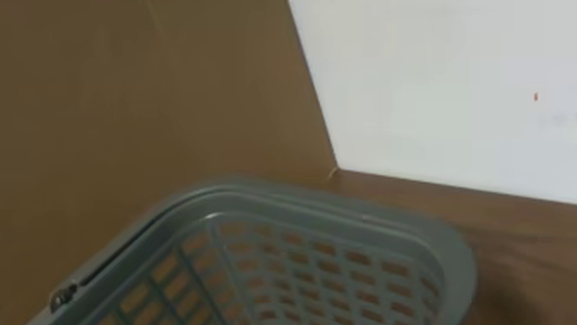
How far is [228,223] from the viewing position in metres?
0.517

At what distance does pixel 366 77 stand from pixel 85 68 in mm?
387

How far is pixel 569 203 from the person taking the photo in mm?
725

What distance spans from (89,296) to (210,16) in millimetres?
375

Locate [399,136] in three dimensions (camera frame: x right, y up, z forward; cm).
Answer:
(17.1, 3.9, 83.5)

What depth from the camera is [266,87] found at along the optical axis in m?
0.787

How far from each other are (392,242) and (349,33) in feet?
1.458

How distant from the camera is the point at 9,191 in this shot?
54.1 centimetres

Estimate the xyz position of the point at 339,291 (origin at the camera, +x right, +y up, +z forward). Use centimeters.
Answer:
(4.6, -11.5, 48.9)

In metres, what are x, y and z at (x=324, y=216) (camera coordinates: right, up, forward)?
(0.030, -0.043, 0.440)

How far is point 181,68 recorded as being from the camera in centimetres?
67.0

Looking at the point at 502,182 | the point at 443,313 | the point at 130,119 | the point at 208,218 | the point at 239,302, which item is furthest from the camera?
the point at 502,182

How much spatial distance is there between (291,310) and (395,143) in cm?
37.8

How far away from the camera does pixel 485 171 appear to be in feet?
2.549

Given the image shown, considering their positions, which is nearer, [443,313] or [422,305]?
[443,313]

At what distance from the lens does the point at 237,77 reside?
0.741 metres

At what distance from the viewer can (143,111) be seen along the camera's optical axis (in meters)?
0.639

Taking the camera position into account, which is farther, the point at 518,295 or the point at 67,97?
the point at 518,295

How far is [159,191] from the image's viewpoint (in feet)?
2.190

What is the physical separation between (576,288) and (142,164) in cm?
52.4

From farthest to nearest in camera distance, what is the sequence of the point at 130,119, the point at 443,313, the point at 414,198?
the point at 414,198
the point at 130,119
the point at 443,313

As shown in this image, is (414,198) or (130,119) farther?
(414,198)

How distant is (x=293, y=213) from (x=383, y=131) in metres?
0.420
